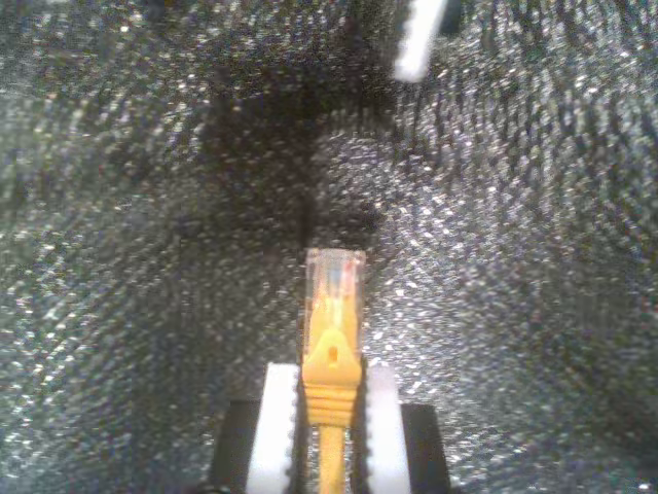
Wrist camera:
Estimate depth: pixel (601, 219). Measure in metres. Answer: 0.360 m
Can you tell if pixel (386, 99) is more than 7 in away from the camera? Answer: yep
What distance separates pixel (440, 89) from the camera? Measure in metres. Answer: 0.358 m
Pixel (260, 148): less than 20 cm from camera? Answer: nope
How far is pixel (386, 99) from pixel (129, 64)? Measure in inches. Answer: 5.8 in
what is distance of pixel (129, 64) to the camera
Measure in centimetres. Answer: 35.8 cm
